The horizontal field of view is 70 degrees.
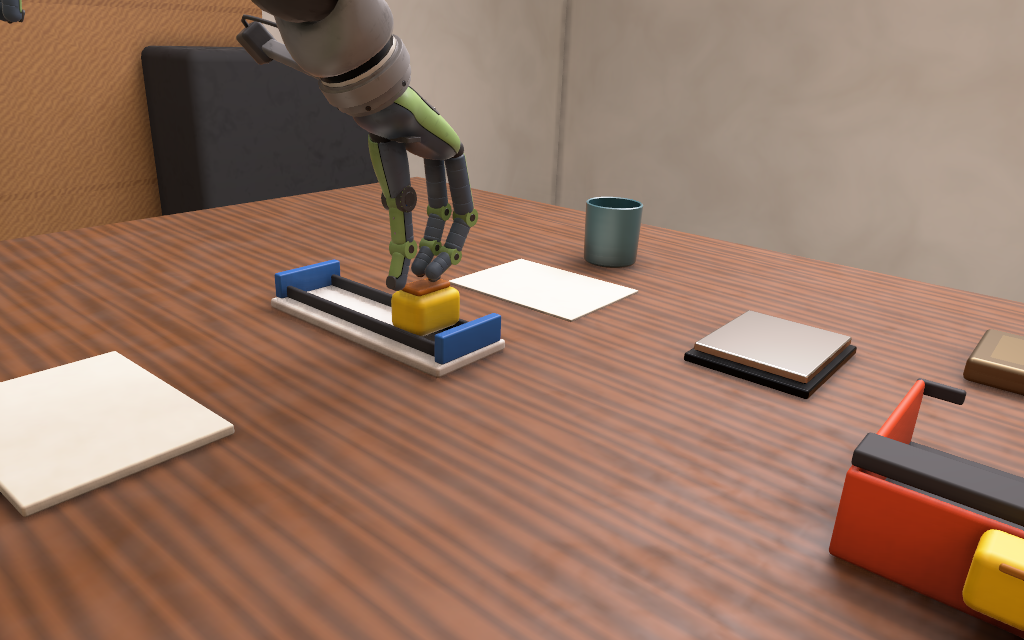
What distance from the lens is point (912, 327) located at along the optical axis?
0.755m

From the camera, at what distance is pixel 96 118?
1.930 metres

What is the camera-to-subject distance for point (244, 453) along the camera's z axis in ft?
1.591

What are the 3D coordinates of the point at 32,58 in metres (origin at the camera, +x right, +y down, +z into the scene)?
(-1.161, -0.633, 1.787)

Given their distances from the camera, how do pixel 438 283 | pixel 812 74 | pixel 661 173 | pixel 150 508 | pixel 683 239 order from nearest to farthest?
pixel 150 508, pixel 438 283, pixel 683 239, pixel 812 74, pixel 661 173

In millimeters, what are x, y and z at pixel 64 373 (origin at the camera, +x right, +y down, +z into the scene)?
(-343, 41, 566)

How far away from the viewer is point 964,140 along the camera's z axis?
2.947 m

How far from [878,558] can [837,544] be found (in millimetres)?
21

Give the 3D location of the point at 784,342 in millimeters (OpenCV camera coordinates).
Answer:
(242, 20, 656)

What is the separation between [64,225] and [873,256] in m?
3.087

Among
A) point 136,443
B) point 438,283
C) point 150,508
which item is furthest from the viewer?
point 438,283

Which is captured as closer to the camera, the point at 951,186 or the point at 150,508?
the point at 150,508

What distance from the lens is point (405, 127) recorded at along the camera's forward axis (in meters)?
0.530

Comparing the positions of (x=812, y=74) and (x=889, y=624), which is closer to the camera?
(x=889, y=624)

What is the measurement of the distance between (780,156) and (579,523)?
131.85 inches

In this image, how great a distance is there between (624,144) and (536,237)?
3067mm

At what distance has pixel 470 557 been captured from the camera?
0.397 meters

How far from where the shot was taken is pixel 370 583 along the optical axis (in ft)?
1.232

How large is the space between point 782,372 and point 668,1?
11.212 feet

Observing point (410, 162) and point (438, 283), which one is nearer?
point (438, 283)

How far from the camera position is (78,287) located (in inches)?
30.34

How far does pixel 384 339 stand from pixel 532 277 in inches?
10.03

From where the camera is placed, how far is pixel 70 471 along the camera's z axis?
17.48 inches
